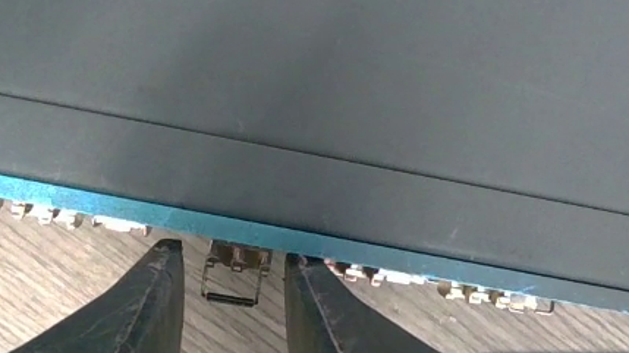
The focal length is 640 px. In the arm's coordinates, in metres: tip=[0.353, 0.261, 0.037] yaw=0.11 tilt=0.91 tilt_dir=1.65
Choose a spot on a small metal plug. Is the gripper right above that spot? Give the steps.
Small metal plug: at (229, 281)
Spot straight below the gripper: (231, 260)
Error right in the image ≈ -0.002 m
Error up in the image ≈ -0.005 m
Image right, in the arm's axes = (cos(yaw), sin(yaw)) = (cos(0.11), sin(0.11)) = (0.994, 0.110)
Image up, in the arm's axes = (-sin(yaw), cos(yaw)) = (-0.110, 0.994)
Move = error right × image right + error up × image up = -0.002 × (0.994, 0.110) + (-0.005) × (-0.110, 0.994) = (-0.001, -0.005) m
New position = tip + move = (0.353, 0.261) + (-0.001, -0.005) = (0.352, 0.256) m
Distance to move = √((-0.001)² + (-0.005)²) = 0.005 m
Lined up (within 0.02 m)? 0.005 < 0.02, so yes
